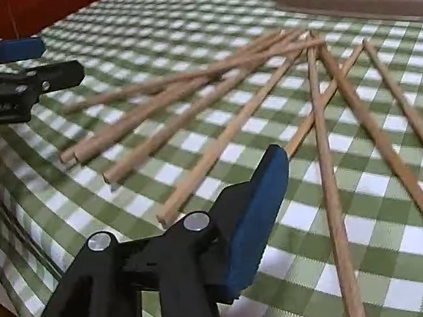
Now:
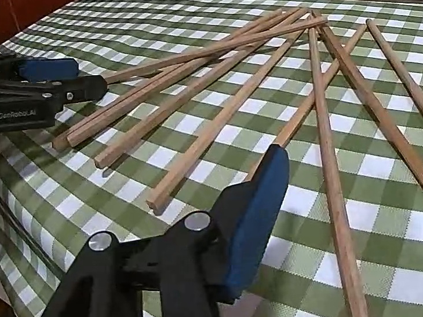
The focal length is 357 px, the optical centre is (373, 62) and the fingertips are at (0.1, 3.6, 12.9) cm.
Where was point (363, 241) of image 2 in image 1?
[360, 254]
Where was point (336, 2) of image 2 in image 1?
[333, 21]
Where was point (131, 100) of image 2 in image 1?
[137, 118]
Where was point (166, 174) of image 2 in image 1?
[174, 190]
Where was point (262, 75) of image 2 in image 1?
[263, 95]
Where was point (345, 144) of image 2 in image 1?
[343, 163]
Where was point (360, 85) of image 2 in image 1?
[357, 105]
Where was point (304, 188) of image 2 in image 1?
[305, 204]
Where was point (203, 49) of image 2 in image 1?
[205, 68]
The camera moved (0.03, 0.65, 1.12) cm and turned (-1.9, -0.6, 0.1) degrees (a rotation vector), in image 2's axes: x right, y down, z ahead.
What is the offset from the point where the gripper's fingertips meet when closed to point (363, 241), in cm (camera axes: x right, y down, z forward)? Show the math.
Match in image 1: (360, 254)
Lens distortion: too large to triangulate
Depth ≈ 13.3 cm
Right of the camera ≈ -0.4 cm
Down from the camera ≈ 7.3 cm
From the fingertips = (right, down, depth) − fingertips = (-0.4, 7.3, 13.3) − (0.1, 3.6, 12.9) = (-0.5, 3.7, 0.4) cm
Would the fingertips close on that exact spot? no
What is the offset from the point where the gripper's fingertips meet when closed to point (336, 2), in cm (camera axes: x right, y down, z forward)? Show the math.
Match in image 1: (333, 21)
Lens distortion: small
Corrected for the turn = (333, 21) rotated by (1.9, 0.6, -0.1) degrees = (337, 9)
Parallax in y = 9 − 2 = 7 px, too small to triangulate
Depth ≈ 36.8 cm
Right of the camera ≈ -3.9 cm
Down from the camera ≈ -6.4 cm
From the fingertips = (right, down, depth) − fingertips = (-3.9, -6.4, 36.8) − (0.1, 3.6, 12.9) = (-4.0, -10.0, 23.9) cm
Would the fingertips close on that exact spot? no
